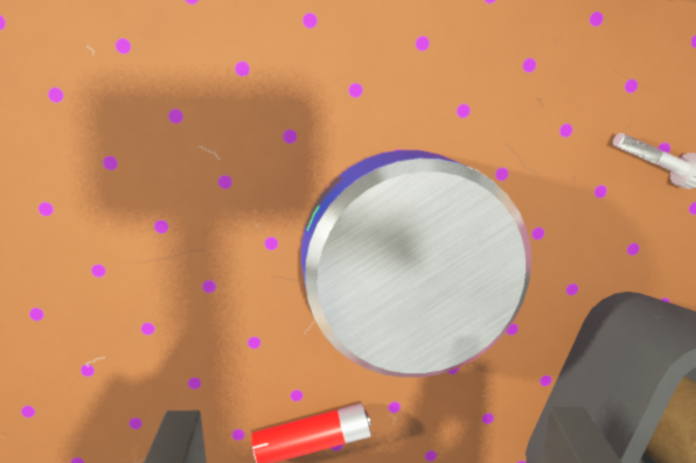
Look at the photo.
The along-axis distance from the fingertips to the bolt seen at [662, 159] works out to 0.117 metres.
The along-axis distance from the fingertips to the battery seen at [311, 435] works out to 0.082 metres.
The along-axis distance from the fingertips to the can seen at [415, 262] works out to 0.077 metres.
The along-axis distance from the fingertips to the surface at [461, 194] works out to 0.082 metres.
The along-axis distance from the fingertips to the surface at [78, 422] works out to 0.086 metres.
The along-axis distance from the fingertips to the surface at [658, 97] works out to 0.131 metres.
